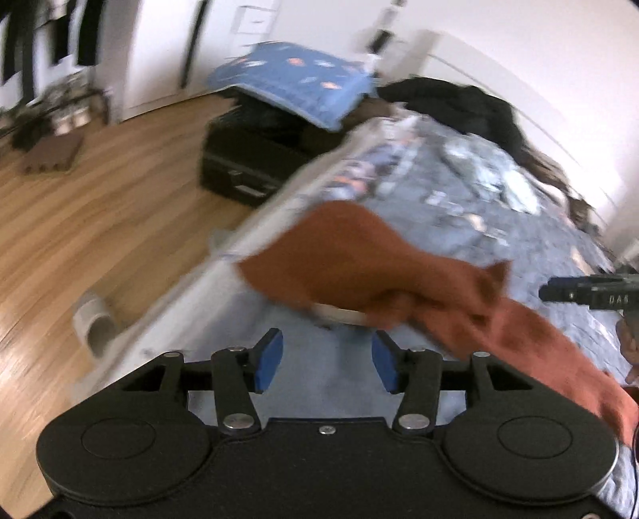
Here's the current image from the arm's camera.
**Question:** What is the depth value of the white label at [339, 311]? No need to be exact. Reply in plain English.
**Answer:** It's about 25 centimetres away.

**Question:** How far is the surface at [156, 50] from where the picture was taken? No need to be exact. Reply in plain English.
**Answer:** It's roughly 98 centimetres from the lens.

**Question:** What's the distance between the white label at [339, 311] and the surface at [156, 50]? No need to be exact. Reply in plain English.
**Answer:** Straight line: 153 centimetres.

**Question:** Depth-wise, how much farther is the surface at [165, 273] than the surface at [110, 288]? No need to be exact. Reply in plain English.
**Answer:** The gap is 10 centimetres.

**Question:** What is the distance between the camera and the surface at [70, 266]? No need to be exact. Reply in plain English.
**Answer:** I'd estimate 61 centimetres.

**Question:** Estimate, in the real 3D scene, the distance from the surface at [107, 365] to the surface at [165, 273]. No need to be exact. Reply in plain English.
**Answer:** 61 centimetres or so.

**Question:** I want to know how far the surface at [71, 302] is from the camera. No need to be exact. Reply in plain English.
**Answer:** Close to 56 centimetres.

